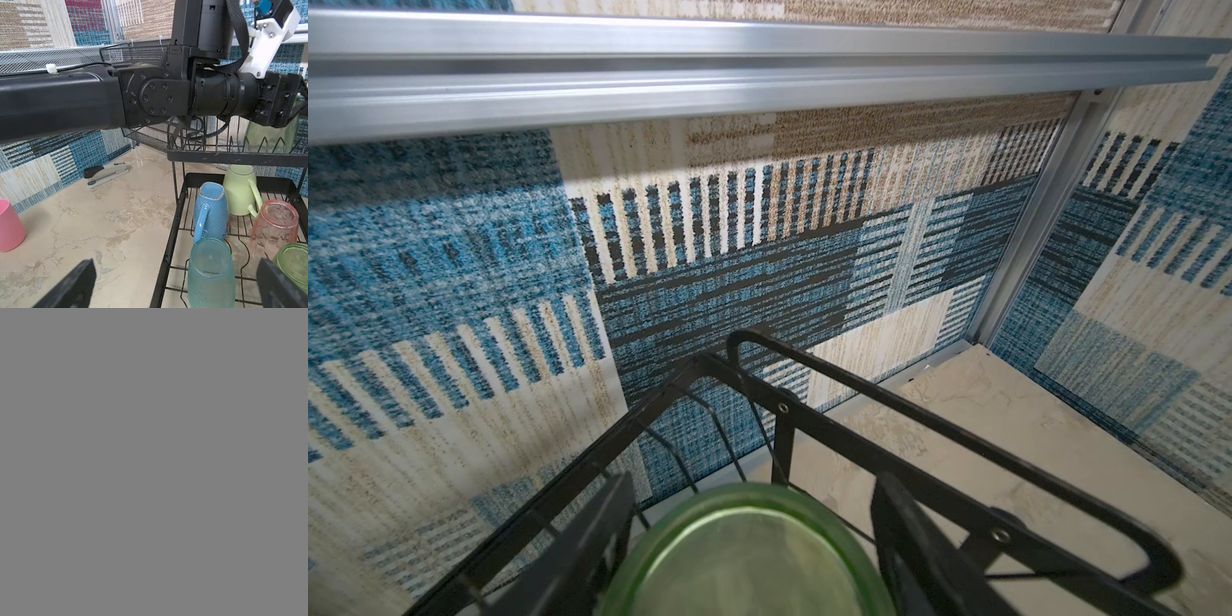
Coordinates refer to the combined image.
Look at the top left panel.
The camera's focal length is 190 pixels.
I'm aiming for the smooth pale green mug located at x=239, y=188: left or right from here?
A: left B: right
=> B
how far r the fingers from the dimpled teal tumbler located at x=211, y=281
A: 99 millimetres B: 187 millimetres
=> B
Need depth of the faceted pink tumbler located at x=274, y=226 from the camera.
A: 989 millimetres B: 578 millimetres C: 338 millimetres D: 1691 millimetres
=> C
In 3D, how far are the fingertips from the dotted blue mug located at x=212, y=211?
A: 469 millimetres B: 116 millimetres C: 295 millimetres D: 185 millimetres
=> C
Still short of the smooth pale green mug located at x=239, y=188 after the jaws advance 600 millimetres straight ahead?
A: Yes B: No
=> B
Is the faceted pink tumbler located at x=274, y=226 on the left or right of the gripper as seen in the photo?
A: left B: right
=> B
